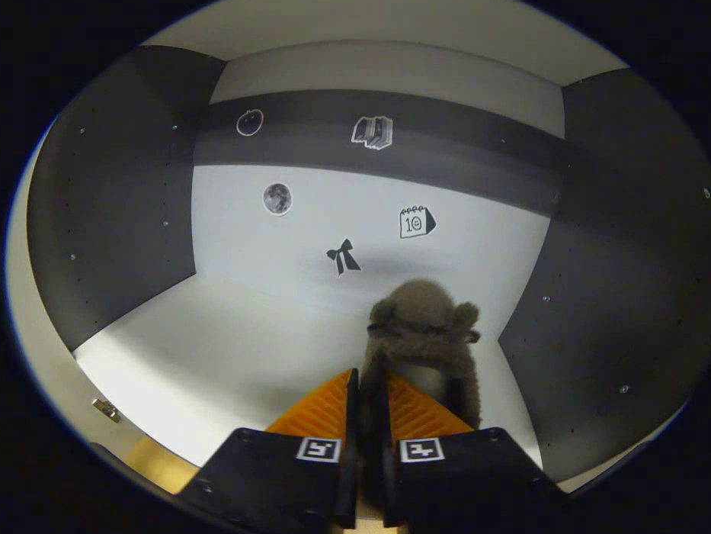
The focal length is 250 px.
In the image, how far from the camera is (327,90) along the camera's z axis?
0.710 ft

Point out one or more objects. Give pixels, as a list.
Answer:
- fuzzy brown shoe (423, 333)

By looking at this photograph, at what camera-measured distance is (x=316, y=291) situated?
32.3 cm

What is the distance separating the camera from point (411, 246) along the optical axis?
27.4 centimetres

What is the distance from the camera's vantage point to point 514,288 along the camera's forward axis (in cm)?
26.1

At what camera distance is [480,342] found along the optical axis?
11.49 inches

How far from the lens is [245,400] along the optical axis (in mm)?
169

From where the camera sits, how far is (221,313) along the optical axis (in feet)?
0.94

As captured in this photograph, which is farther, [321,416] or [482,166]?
[482,166]

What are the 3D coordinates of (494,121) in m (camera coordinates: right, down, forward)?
(0.152, -0.187, 0.193)

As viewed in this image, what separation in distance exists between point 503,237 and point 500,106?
18.3 cm

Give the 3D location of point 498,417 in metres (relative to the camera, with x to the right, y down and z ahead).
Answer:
(0.138, 0.168, 0.164)

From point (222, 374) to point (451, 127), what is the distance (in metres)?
0.38

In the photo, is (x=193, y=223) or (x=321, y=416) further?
(x=193, y=223)

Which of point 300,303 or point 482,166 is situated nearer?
point 482,166

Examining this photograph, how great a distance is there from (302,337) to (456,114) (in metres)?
0.34

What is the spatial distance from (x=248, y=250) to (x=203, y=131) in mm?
224

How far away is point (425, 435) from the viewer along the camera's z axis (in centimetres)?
7.1
